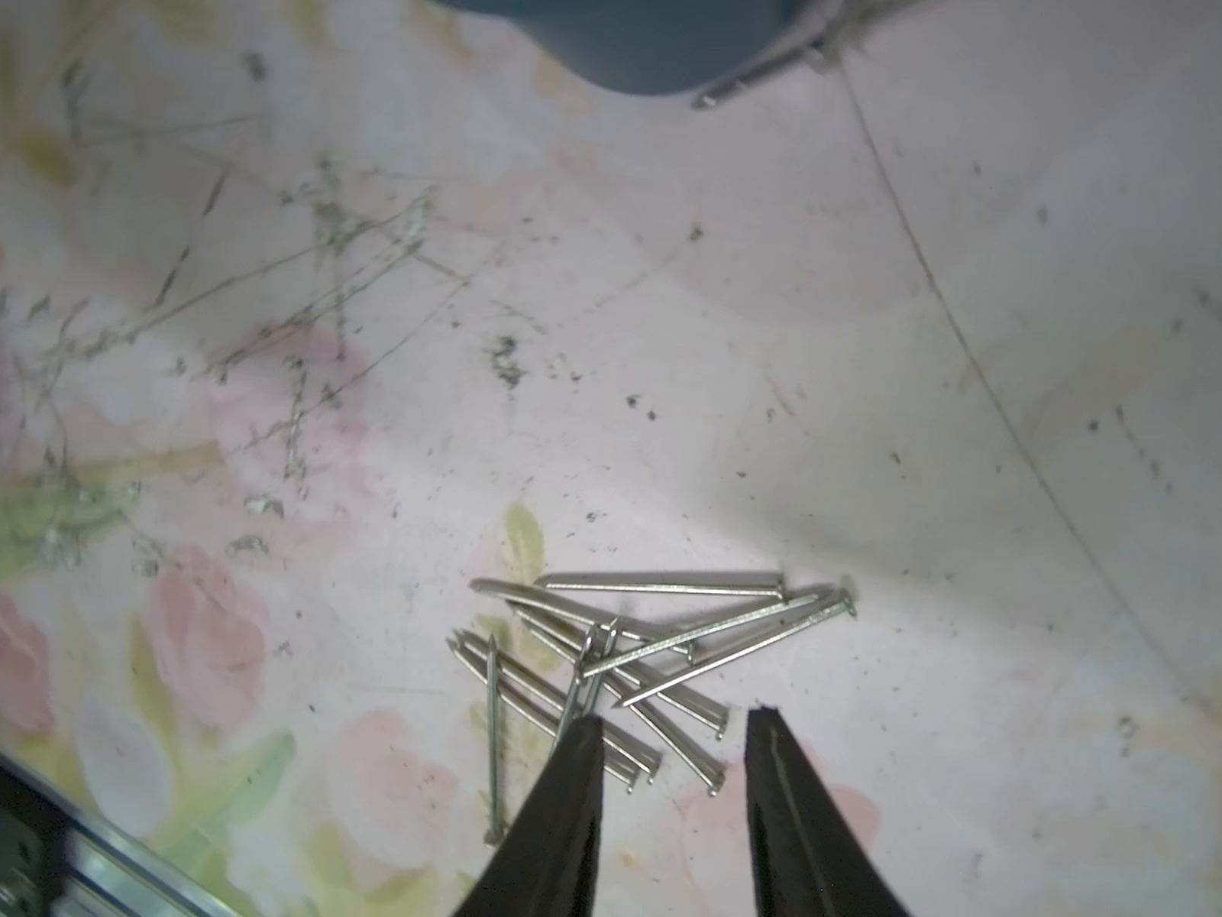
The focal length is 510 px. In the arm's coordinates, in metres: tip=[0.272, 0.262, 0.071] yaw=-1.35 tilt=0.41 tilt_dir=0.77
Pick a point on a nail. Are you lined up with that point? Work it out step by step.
Nail: at (838, 603)
Going straight down, the gripper lands at: (713, 620)
Gap right in the image ≈ 0.034 m
Gap up in the image ≈ 0.009 m
Image right, in the arm's axes = (cos(yaw), sin(yaw)) = (cos(-1.35), sin(-1.35)) = (0.219, -0.976)
Image up, in the arm's axes = (-sin(yaw), cos(yaw)) = (0.976, 0.219)
Move = gap right × image right + gap up × image up = 0.034 × (0.219, -0.976) + 0.009 × (0.976, 0.219) = (0.016, -0.031) m
Goal = tip + move = (0.272, 0.262) + (0.016, -0.031) = (0.288, 0.231) m
Length of the move = √(0.016² + (-0.031)²) = 0.035 m
Lined up (within 0.02 m)? 0.035 ≥ 0.02, so no
